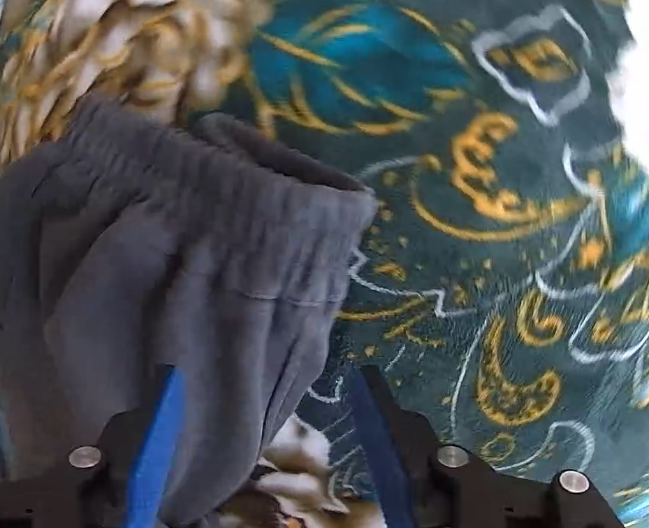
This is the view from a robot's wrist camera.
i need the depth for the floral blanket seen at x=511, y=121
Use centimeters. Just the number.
16.2

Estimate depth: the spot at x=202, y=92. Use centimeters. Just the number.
19.5

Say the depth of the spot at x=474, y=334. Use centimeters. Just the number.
18.3

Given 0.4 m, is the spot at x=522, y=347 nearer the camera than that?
yes

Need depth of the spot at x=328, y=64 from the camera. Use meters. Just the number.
0.177

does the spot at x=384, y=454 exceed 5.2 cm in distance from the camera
yes

